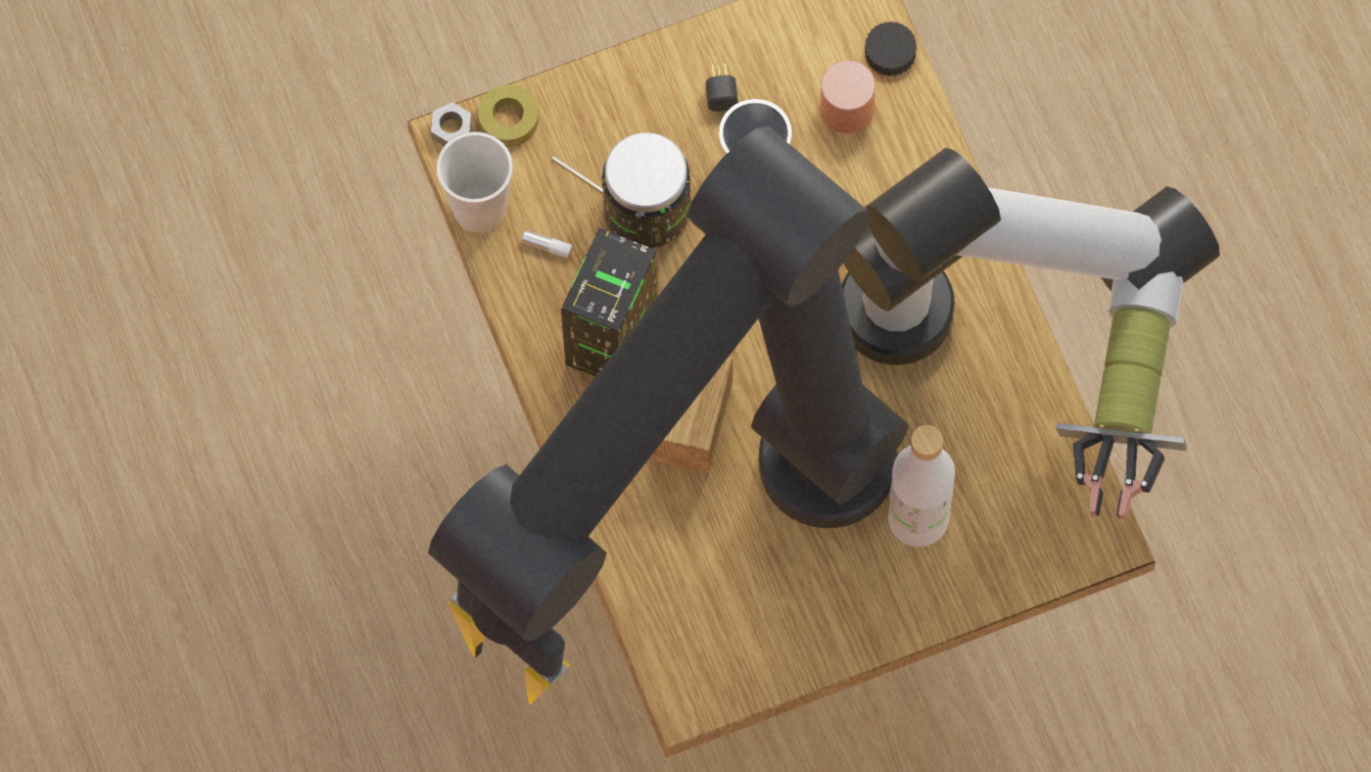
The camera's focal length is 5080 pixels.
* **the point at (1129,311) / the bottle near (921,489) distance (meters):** 0.28
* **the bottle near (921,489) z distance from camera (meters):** 4.87
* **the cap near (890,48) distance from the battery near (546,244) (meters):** 0.41
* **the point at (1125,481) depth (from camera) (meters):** 4.91
